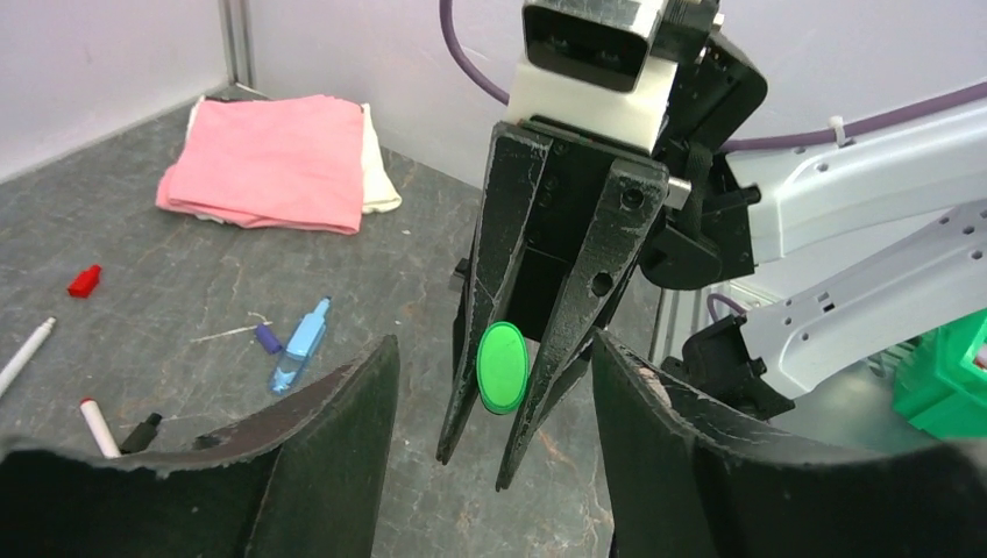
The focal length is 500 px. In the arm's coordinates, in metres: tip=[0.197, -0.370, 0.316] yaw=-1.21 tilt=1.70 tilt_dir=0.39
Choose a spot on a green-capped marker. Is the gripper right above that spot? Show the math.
Green-capped marker: pixel (502, 359)
Going straight down, the gripper lands at: (493, 346)
Offset right in the picture ≈ 0.003 m
Offset up in the picture ≈ -0.003 m
Picture right, in the arm's axes = (cos(yaw), sin(yaw)) = (cos(-1.21), sin(-1.21)) = (0.353, -0.936)
Picture up, in the arm's axes = (-sin(yaw), cos(yaw)) = (0.936, 0.353)
Move = offset right * picture right + offset up * picture up = 0.003 * (0.353, -0.936) + (-0.003) * (0.936, 0.353) = (-0.002, -0.004) m
New position = tip + move = (0.197, -0.370) + (-0.002, -0.004) = (0.195, -0.374) m
Distance to move = sqrt((-0.002)^2 + (-0.004)^2) = 0.004 m
Lined up (within 0.02 m)? 0.004 < 0.02, so yes
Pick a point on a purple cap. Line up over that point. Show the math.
Purple cap: pixel (265, 336)
Going straight down, the gripper lands at: (493, 346)
Offset right in the picture ≈ -0.158 m
Offset up in the picture ≈ 0.210 m
Picture right, in the arm's axes = (cos(yaw), sin(yaw)) = (cos(-1.21), sin(-1.21)) = (0.353, -0.936)
Picture up, in the arm's axes = (-sin(yaw), cos(yaw)) = (0.936, 0.353)
Move = offset right * picture right + offset up * picture up = -0.158 * (0.353, -0.936) + 0.210 * (0.936, 0.353) = (0.141, 0.222) m
New position = tip + move = (0.197, -0.370) + (0.141, 0.222) = (0.338, -0.148) m
Distance to move = sqrt(0.141^2 + 0.222^2) = 0.263 m
Lined up to begin with (within 0.02 m)? 0.263 >= 0.02, so no
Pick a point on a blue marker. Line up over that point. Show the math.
Blue marker: pixel (306, 337)
Going straight down, the gripper lands at: (493, 346)
Offset right in the picture ≈ -0.121 m
Offset up in the picture ≈ 0.212 m
Picture right, in the arm's axes = (cos(yaw), sin(yaw)) = (cos(-1.21), sin(-1.21)) = (0.353, -0.936)
Picture up, in the arm's axes = (-sin(yaw), cos(yaw)) = (0.936, 0.353)
Move = offset right * picture right + offset up * picture up = -0.121 * (0.353, -0.936) + 0.212 * (0.936, 0.353) = (0.156, 0.188) m
New position = tip + move = (0.197, -0.370) + (0.156, 0.188) = (0.353, -0.182) m
Distance to move = sqrt(0.156^2 + 0.188^2) = 0.244 m
Lined up to begin with (within 0.02 m)? 0.244 >= 0.02, so no
